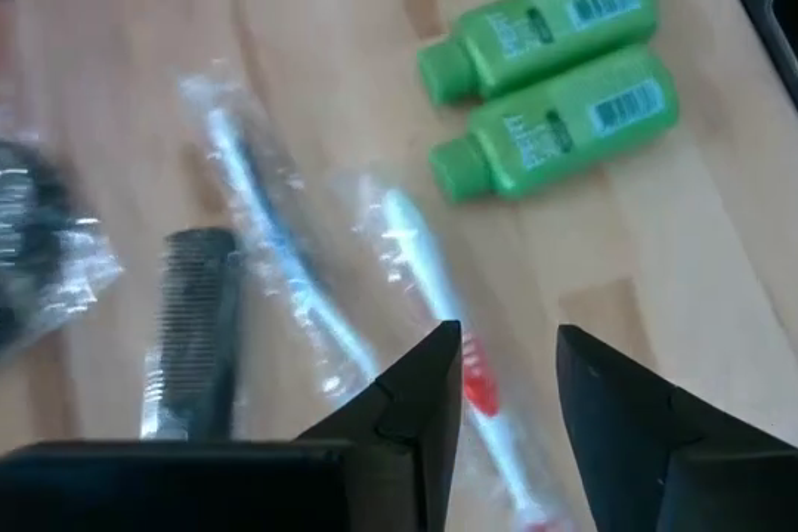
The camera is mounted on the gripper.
**Question:** Along the gripper's pointing direction, would the wrapped blue toothbrush at (265, 222) lie beyond a 210 millimeters advance? Write 1 for yes and 0 for no.
**Answer:** 0

**Question:** Estimate the distance between the camera and the black comb at (198, 333).
**Answer:** 189 millimeters.

**Question:** How do I reposition the tool tip sideways and up or down so it's aimed at the wrapped blue toothbrush at (265, 222)?
**Answer:** 96 millimeters left, then 6 millimeters up.

**Question:** how far left-right is the black comb at (198, 333) relative to the hand
**Answer:** 117 millimeters left.

